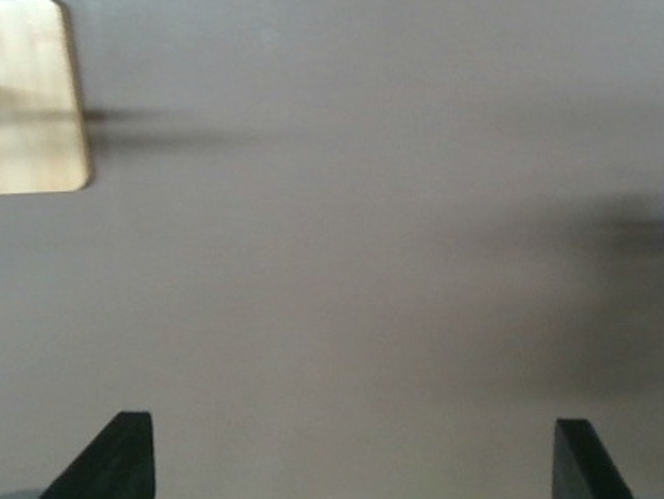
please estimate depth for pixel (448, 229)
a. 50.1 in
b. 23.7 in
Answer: b.
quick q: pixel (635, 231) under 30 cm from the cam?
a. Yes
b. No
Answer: b.
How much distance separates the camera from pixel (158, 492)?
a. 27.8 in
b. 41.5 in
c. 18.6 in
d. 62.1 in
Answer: a.
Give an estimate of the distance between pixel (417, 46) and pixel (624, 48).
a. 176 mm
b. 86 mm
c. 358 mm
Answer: a.
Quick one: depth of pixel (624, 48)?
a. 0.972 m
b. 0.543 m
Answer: b.
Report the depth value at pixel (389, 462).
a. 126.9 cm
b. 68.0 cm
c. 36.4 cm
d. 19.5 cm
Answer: b.
